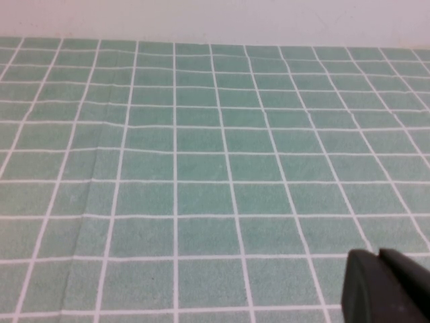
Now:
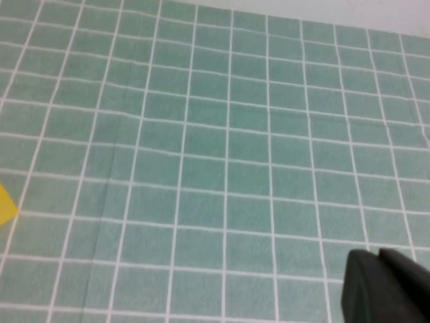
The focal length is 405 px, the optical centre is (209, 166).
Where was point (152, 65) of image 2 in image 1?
[134, 86]
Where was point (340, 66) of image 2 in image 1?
[327, 73]
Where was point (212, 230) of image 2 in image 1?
[221, 216]
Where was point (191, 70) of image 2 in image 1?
[175, 87]
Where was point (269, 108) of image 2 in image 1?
[264, 109]
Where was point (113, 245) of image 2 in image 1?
[98, 241]
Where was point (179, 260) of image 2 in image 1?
[184, 250]
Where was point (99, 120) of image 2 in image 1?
[78, 130]
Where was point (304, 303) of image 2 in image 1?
hidden
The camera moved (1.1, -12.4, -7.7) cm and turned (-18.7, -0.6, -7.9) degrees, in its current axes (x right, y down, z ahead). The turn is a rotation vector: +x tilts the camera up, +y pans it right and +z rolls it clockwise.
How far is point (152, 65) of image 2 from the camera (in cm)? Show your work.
In image 1: (134, 86)
Lens distortion: small
Without the rotation = (134, 86) rotated by (18.7, 0.6, 7.9) degrees = (152, -77)
Shift in y = -77 - 65 = -142 px
Pixels from centre = -77 - 166 = -243 px
Depth = (focal length * move down - pixels from centre * move ahead) / shift = (405 * (-12.4) - (-243) * (-7.7)) / (-142) = (-5022 - 1871.1) / (-142) = -6893.1 / (-142) = 48.5 cm
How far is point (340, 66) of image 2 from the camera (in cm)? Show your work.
In image 1: (327, 73)
Lens distortion: small
Without the rotation = (327, 73) rotated by (18.7, 0.6, 7.9) degrees = (371, -62)
Shift in y = -62 - 66 = -128 px
Pixels from centre = -62 - 166 = -228 px
Depth = (focal length * move down - pixels from centre * move ahead) / shift = (405 * (-12.4) - (-228) * (-7.7)) / (-128) = (-5022 - 1755.6) / (-128) = -6777.6 / (-128) = 53.0 cm
